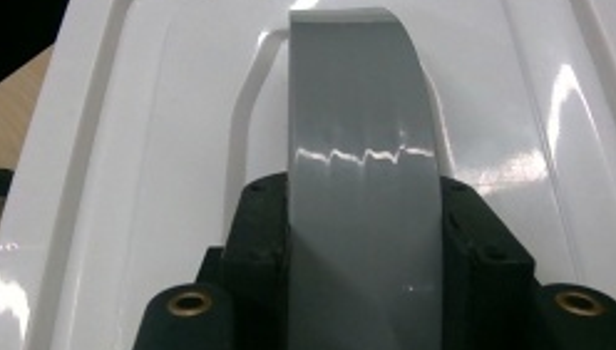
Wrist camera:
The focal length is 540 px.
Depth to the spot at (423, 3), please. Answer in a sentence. The distance between the lens and the spot at (423, 3) is 15.8 centimetres.
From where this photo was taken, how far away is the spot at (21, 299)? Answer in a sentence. In camera coordinates, the spot at (21, 299) has a depth of 11.1 centimetres.
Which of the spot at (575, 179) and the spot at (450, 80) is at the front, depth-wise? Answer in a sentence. Between the spot at (575, 179) and the spot at (450, 80), the one that comes first in depth is the spot at (575, 179).
